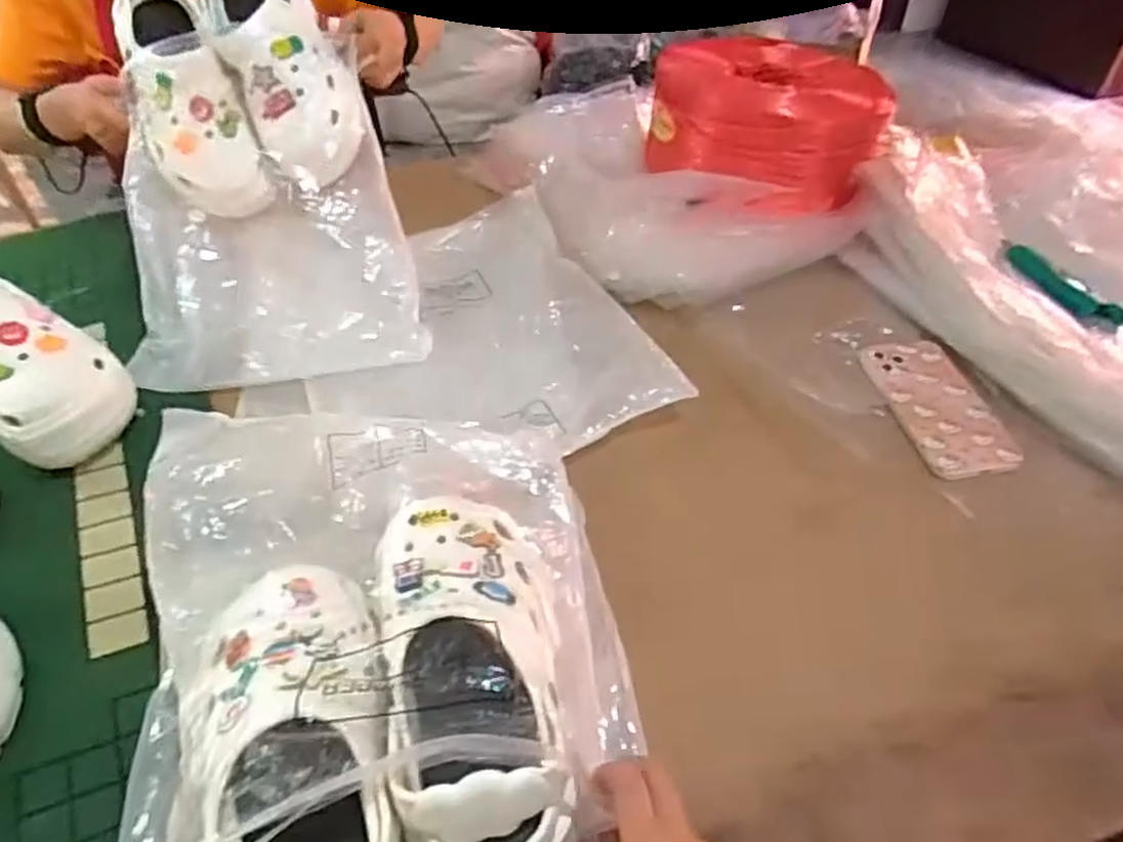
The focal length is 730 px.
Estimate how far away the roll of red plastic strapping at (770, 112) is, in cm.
91.8
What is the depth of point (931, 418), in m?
0.666
